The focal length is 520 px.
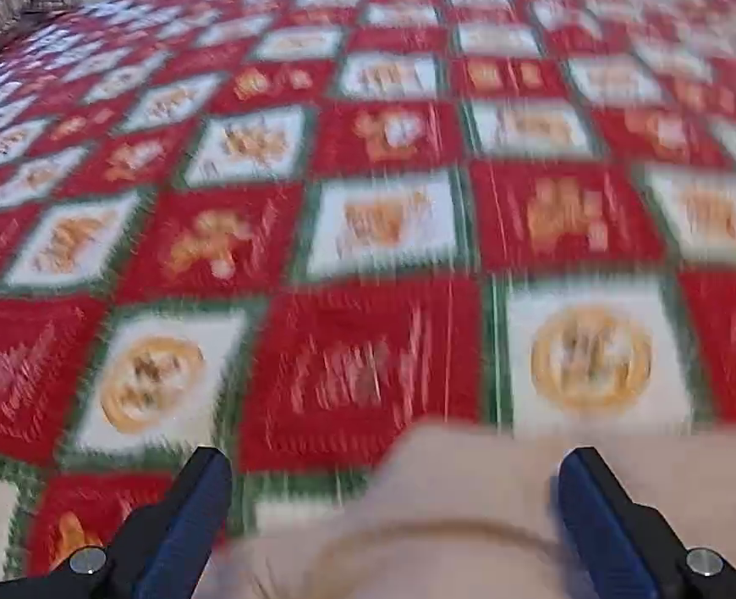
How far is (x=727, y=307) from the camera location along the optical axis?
204 mm

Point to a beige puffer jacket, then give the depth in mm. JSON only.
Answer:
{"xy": [473, 579], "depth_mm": 113}

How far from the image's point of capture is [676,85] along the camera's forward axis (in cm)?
38.3

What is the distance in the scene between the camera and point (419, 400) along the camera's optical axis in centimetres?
19.8

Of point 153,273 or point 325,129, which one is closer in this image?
point 153,273

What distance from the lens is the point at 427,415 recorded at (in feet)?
0.63

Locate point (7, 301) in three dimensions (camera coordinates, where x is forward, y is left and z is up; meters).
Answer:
(0.251, 0.210, 0.001)

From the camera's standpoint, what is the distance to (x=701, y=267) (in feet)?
0.73

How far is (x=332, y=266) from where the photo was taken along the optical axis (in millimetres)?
254

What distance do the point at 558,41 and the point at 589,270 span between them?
340 mm

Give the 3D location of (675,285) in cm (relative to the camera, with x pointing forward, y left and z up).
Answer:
(21.6, -14.5, 0.8)

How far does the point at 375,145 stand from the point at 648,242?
0.18 metres

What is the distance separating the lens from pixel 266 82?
410 mm

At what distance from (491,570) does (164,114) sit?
409 millimetres

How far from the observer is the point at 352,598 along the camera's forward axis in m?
0.12

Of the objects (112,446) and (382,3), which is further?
(382,3)

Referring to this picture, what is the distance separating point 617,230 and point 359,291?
0.446ft
